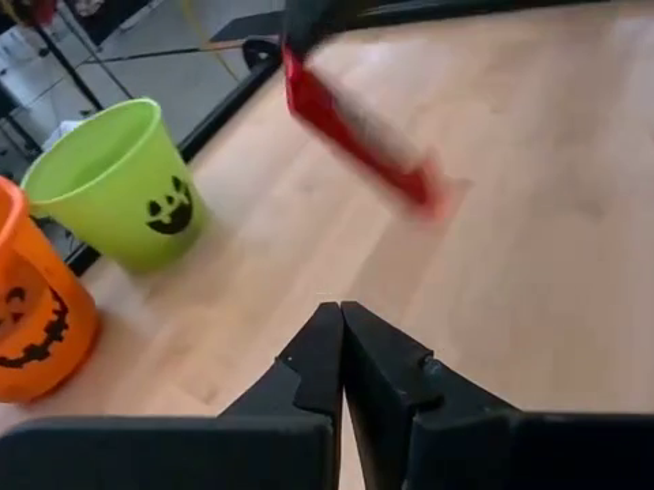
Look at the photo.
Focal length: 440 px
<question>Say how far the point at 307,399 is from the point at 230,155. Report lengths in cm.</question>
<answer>Looks like 50.0 centimeters.</answer>
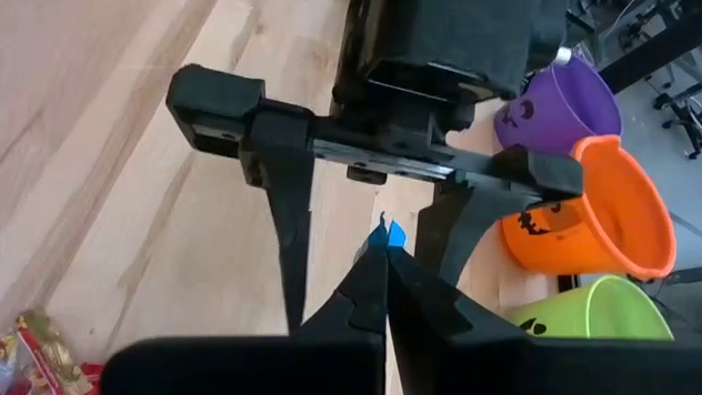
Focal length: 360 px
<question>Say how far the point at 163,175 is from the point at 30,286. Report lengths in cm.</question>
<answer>Looks like 11.8 centimeters.</answer>
